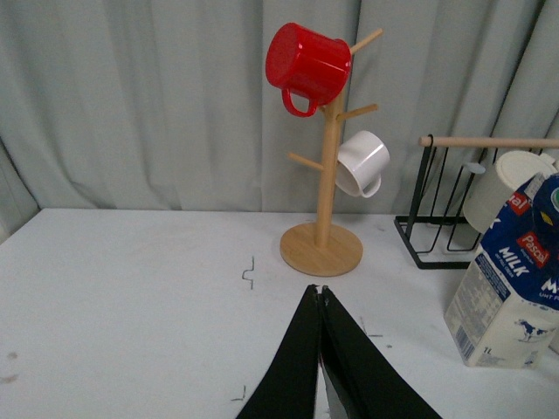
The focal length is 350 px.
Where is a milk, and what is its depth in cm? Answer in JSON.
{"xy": [511, 279], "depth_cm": 32.2}
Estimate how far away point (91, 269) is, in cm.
49.9
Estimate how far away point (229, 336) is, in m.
0.402
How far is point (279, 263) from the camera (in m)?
0.518
